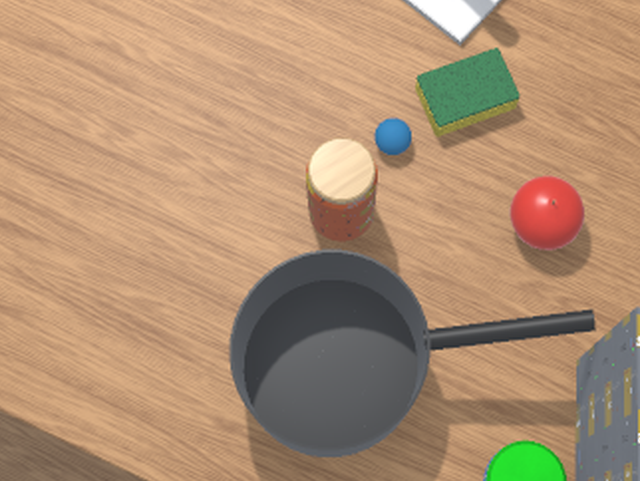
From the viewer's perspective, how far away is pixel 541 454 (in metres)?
1.263

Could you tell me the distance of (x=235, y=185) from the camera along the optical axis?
4.530 ft

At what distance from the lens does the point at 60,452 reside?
201.6cm

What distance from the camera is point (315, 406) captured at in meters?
1.312
